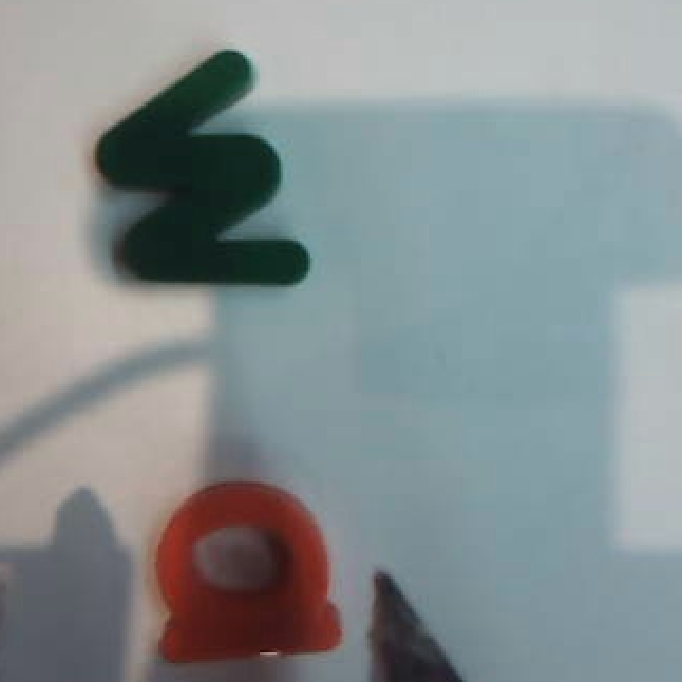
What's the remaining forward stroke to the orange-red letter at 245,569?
About 0.9 in, forward only.

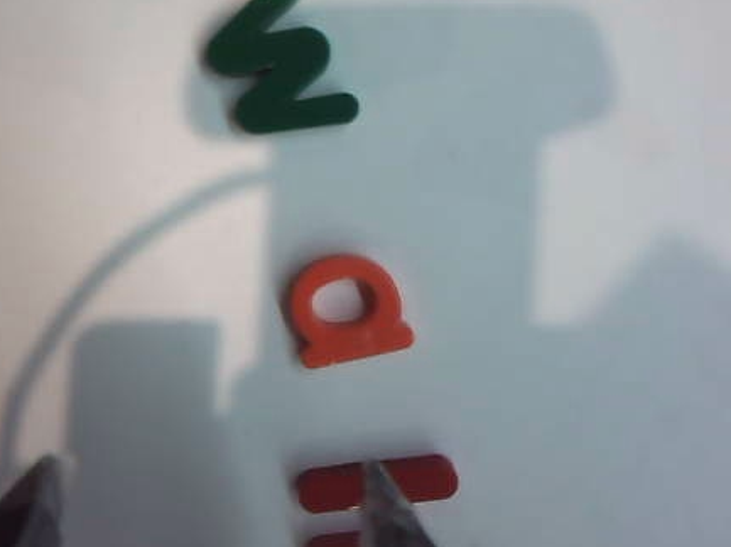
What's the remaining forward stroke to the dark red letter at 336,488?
About 1.5 in, forward only.

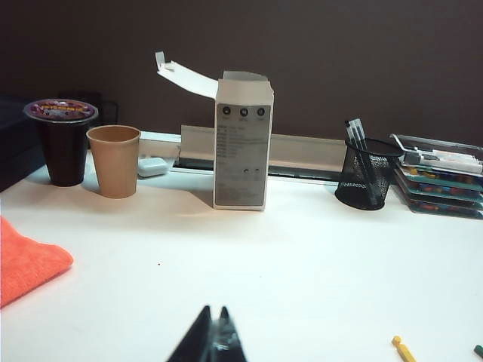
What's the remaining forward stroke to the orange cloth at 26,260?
About 8.2 in, forward only.

